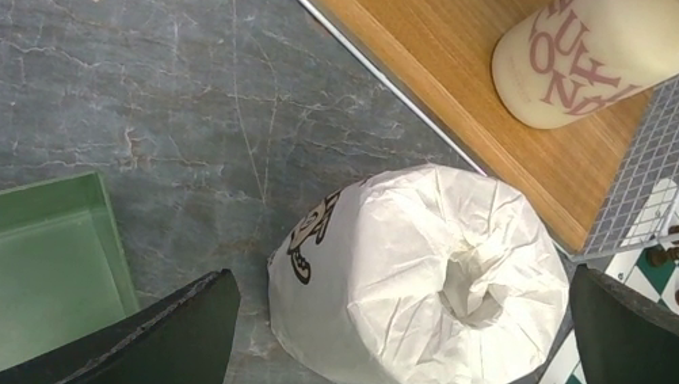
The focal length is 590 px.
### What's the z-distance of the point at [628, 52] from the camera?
306mm

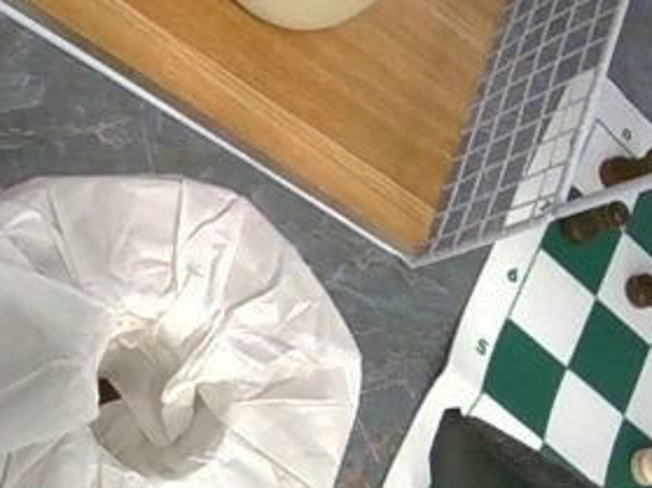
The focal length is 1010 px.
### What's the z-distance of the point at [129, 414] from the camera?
238mm

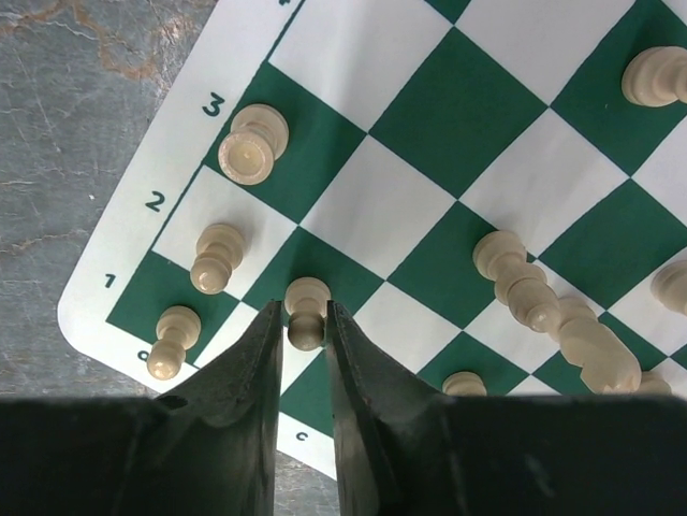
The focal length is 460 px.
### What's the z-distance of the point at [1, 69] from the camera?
129mm

